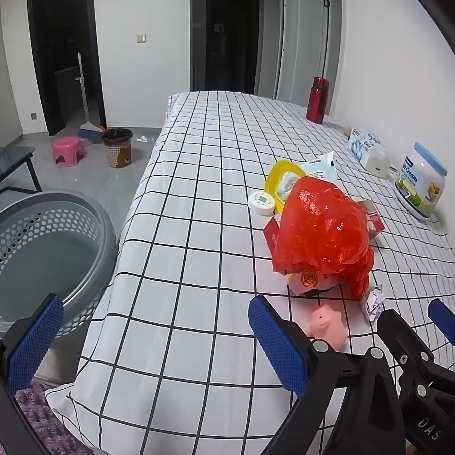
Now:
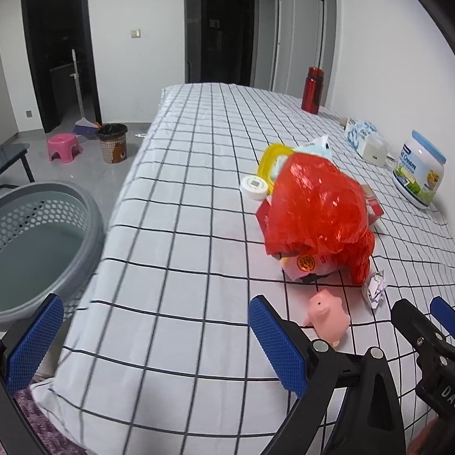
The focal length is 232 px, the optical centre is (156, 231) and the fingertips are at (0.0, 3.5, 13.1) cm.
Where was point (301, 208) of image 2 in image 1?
[308, 232]
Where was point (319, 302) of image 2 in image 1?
[321, 316]
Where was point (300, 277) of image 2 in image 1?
[303, 292]
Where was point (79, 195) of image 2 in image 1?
[90, 206]
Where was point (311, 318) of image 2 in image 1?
[313, 330]
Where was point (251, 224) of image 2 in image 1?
[258, 240]
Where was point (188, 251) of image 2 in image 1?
[200, 266]
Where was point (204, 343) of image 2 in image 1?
[215, 353]
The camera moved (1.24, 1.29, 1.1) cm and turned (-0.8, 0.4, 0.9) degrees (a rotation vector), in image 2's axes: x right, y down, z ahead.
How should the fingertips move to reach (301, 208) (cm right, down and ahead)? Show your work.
Same point in image 1: (308, 232)
Lens distortion: too large to triangulate
Depth by eye ≈ 13.7 cm
Right of the camera ≈ 10.1 cm
Down from the camera ≈ -1.6 cm
From the fingertips = (right, down, depth) - fingertips = (10.1, -1.6, 13.7) - (0.0, 3.5, 13.1) = (10.1, -5.1, 0.6) cm
If I closed now, would that point be between the fingertips? no
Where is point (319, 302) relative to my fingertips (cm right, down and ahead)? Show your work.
Same point in image 1: (321, 316)
Lens distortion: too large to triangulate
Depth by eye ≈ 15.0 cm
Right of the camera ≈ 13.5 cm
Down from the camera ≈ 5.9 cm
From the fingertips = (right, down, depth) - fingertips = (13.5, 5.9, 15.0) - (0.0, 3.5, 13.1) = (13.5, 2.4, 1.9) cm
If I closed now, would that point be between the fingertips? no
